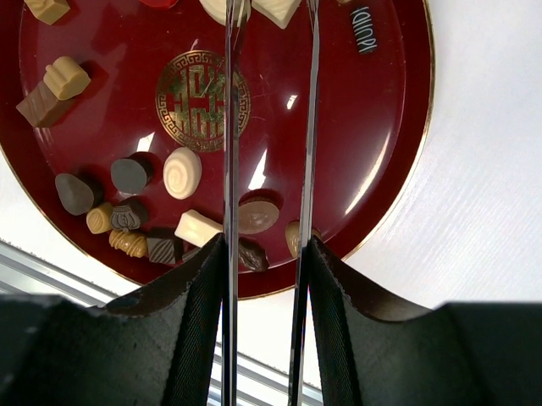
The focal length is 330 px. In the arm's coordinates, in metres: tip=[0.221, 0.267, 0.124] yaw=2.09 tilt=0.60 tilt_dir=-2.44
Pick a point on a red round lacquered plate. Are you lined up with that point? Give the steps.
Red round lacquered plate: at (132, 46)
Going straight down, the gripper lands at: (286, 187)
Error right in the image ≈ -0.108 m
Error up in the image ≈ 0.099 m
Image right, in the arm's axes = (cos(yaw), sin(yaw)) = (cos(2.09), sin(2.09)) = (-0.496, 0.868)
Image up, in the arm's axes = (-sin(yaw), cos(yaw)) = (-0.868, -0.496)
Move = error right * image right + error up * image up = -0.108 * (-0.496, 0.868) + 0.099 * (-0.868, -0.496) = (-0.032, -0.143) m
Goal = tip + move = (0.221, 0.267) + (-0.032, -0.143) = (0.189, 0.124) m
Length of the move = sqrt((-0.032)^2 + (-0.143)^2) = 0.147 m
Lined up (within 0.02 m)? 0.147 >= 0.02, so no
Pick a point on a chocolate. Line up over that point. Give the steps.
Chocolate: at (80, 194)
Going straight down, the gripper lands at: (286, 187)
Error right in the image ≈ -0.155 m
Error up in the image ≈ -0.006 m
Image right, in the arm's axes = (cos(yaw), sin(yaw)) = (cos(2.09), sin(2.09)) = (-0.496, 0.868)
Image up, in the arm's axes = (-sin(yaw), cos(yaw)) = (-0.868, -0.496)
Move = error right * image right + error up * image up = -0.155 * (-0.496, 0.868) + (-0.006) * (-0.868, -0.496) = (0.082, -0.132) m
Goal = tip + move = (0.221, 0.267) + (0.082, -0.132) = (0.303, 0.135) m
Length of the move = sqrt(0.082^2 + (-0.132)^2) = 0.155 m
Lined up before the move (within 0.02 m)? 0.155 >= 0.02, so no
